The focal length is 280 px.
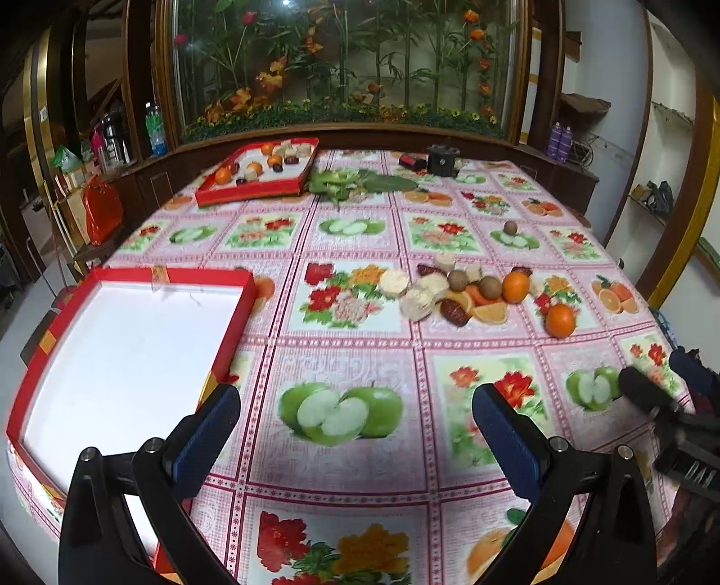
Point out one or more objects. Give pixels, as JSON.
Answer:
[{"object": "empty red tray", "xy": [112, 346]}]

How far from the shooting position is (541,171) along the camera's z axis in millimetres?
1033

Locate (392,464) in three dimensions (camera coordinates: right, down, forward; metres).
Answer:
(0.021, 0.095, 0.146)

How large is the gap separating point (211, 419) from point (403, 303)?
183 mm

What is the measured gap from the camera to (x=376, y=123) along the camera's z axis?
104.3 cm

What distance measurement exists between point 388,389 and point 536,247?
298 millimetres

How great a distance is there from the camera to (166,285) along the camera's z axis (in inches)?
9.40

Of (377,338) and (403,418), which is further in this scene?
(377,338)

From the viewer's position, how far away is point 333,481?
0.138 metres

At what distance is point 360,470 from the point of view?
14.3cm

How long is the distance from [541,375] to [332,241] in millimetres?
253

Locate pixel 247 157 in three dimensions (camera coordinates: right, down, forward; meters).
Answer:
(-0.255, -0.344, 0.547)

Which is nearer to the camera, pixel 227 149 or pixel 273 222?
pixel 273 222

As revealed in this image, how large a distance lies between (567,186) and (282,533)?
162.8 centimetres

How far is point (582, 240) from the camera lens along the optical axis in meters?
0.327

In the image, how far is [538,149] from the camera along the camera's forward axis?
108.0cm

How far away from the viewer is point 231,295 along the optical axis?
242 millimetres

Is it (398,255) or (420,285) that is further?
(398,255)
